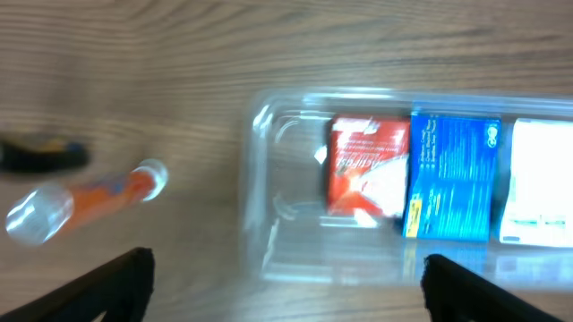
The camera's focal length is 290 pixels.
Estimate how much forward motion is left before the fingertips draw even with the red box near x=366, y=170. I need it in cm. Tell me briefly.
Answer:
15.9 cm or so.
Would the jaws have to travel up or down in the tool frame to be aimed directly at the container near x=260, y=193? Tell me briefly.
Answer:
Move down.
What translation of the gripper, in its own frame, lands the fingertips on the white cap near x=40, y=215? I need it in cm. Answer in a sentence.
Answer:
It's 13.8 cm to the left, 2.6 cm down and 6.1 cm forward.
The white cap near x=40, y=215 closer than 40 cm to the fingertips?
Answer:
Yep
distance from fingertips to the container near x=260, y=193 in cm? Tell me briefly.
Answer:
Around 20.3 cm to the container near x=260, y=193.
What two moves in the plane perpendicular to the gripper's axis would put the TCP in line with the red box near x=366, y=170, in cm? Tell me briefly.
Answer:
Shift 7.0 cm to the right and 4.9 cm down.
